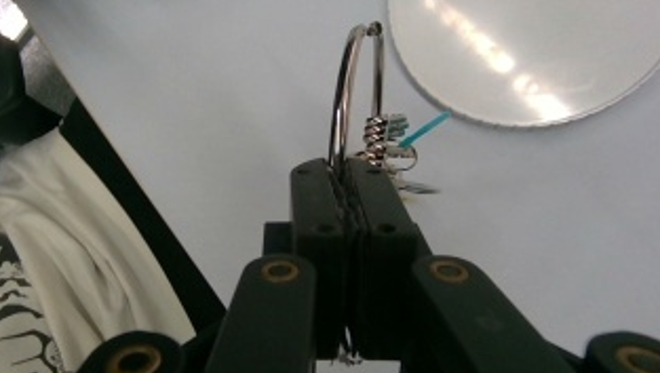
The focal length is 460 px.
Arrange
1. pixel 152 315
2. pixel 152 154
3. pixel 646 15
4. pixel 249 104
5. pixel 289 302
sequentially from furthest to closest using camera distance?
1. pixel 152 315
2. pixel 152 154
3. pixel 249 104
4. pixel 646 15
5. pixel 289 302

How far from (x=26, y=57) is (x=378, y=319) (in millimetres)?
1536

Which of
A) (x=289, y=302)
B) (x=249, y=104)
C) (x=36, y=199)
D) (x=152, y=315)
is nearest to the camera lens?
(x=289, y=302)

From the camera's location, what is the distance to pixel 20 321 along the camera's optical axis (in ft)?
1.321

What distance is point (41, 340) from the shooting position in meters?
0.410

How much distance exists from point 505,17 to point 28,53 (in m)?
1.418

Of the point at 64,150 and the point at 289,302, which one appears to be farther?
the point at 64,150

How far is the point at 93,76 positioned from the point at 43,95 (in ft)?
3.455

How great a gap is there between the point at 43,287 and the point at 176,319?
0.127 metres

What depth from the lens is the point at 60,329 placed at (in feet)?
1.300

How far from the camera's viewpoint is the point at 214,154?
0.359m

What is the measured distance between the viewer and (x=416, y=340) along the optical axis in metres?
0.076

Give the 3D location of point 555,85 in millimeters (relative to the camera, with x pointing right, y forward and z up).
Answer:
(134, 280, 61)

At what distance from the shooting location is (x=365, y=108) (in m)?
0.324

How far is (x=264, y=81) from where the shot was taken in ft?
1.137

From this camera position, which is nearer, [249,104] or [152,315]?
[249,104]

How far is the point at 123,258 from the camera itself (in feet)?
1.425

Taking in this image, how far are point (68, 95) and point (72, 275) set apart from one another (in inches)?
38.06

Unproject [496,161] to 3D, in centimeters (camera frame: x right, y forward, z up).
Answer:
(10.6, 30.1, 1.6)

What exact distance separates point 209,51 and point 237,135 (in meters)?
0.074

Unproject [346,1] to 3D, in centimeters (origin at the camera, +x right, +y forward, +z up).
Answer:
(1.2, 32.8, 13.4)

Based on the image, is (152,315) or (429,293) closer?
(429,293)

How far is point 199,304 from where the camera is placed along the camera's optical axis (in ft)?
1.412
